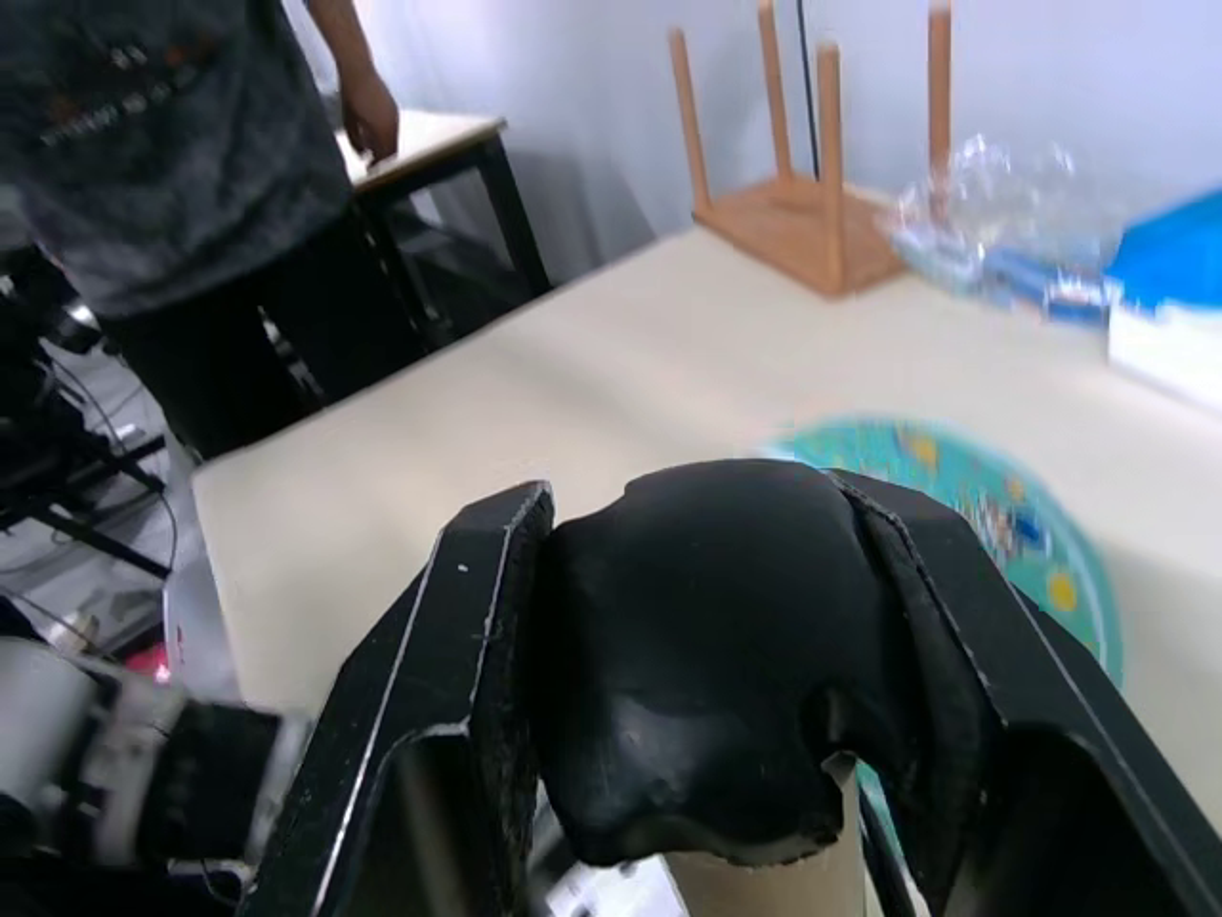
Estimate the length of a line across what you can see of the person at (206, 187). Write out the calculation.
Real span ~ 34.5 cm
Edge pixels: (51, 255), (331, 134)
Apparent span = sqrt((331 - 51)**2 + (255 - 134)**2) = 305 px
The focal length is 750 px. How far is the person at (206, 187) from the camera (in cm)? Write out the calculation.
Depth = focal length * real span / apparent span = 750 * 34.5 / 305 = 84.8 cm
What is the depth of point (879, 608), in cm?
7.1
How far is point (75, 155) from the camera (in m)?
0.77
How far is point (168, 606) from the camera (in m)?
1.09
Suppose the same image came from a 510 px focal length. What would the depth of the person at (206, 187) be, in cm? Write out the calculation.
Depth = focal length * real span / apparent span = 510 * 34.5 / 305 = 57.7 cm
